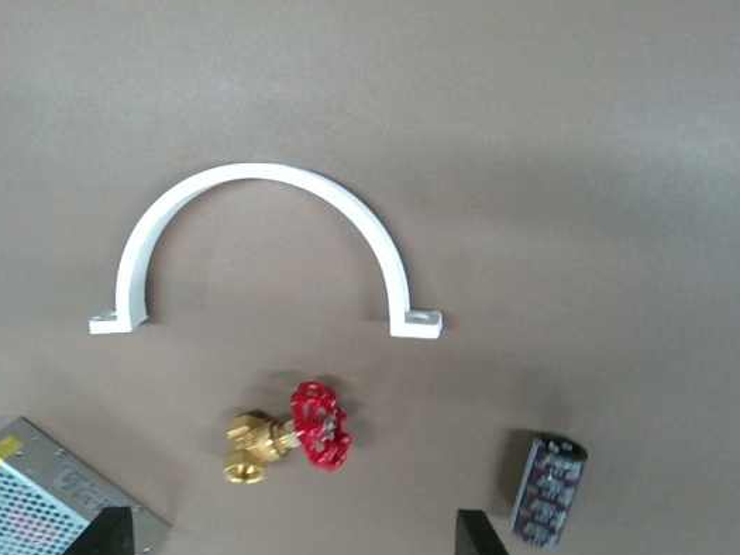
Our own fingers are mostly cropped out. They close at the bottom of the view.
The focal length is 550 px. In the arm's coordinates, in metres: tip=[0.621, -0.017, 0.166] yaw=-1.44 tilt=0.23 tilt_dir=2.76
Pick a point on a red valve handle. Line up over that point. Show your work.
Red valve handle: pixel (319, 419)
Spot straight below the gripper: (344, 355)
Offset right in the image ≈ -0.011 m
Offset up in the image ≈ -0.025 m
Image right, in the arm's axes = (cos(yaw), sin(yaw)) = (cos(-1.44), sin(-1.44)) = (0.130, -0.991)
Image up, in the arm's axes = (-sin(yaw), cos(yaw)) = (0.991, 0.130)
Move = offset right × image right + offset up × image up = -0.011 × (0.130, -0.991) + (-0.025) × (0.991, 0.130) = (-0.026, 0.008) m
Target = tip + move = (0.621, -0.017) + (-0.026, 0.008) = (0.595, -0.009) m
Length of the move = √((-0.026)² + 0.008²) = 0.027 m
Lined up to begin with (within 0.02 m)? 0.027 ≥ 0.02, so no
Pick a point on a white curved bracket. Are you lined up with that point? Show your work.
White curved bracket: pixel (410, 323)
Spot straight below the gripper: (344, 355)
Offset right in the image ≈ 0.038 m
Offset up in the image ≈ 0.028 m
Image right, in the arm's axes = (cos(yaw), sin(yaw)) = (cos(-1.44), sin(-1.44)) = (0.130, -0.991)
Image up, in the arm's axes = (-sin(yaw), cos(yaw)) = (0.991, 0.130)
Move = offset right × image right + offset up × image up = 0.038 × (0.130, -0.991) + 0.028 × (0.991, 0.130) = (0.033, -0.034) m
Target = tip + move = (0.621, -0.017) + (0.033, -0.034) = (0.654, -0.051) m
Length of the move = √(0.033² + (-0.034)²) = 0.047 m
Lined up (within 0.02 m)? 0.047 ≥ 0.02, so no
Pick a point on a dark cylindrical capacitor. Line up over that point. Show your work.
Dark cylindrical capacitor: pixel (557, 459)
Spot straight below the gripper: (344, 355)
Offset right in the image ≈ 0.121 m
Offset up in the image ≈ -0.049 m
Image right, in the arm's axes = (cos(yaw), sin(yaw)) = (cos(-1.44), sin(-1.44)) = (0.130, -0.991)
Image up, in the arm's axes = (-sin(yaw), cos(yaw)) = (0.991, 0.130)
Move = offset right × image right + offset up × image up = 0.121 × (0.130, -0.991) + (-0.049) × (0.991, 0.130) = (-0.033, -0.126) m
Target = tip + move = (0.621, -0.017) + (-0.033, -0.126) = (0.588, -0.143) m
Length of the move = √((-0.033)² + (-0.126)²) = 0.130 m
Lined up to begin with (within 0.02 m)? 0.130 ≥ 0.02, so no
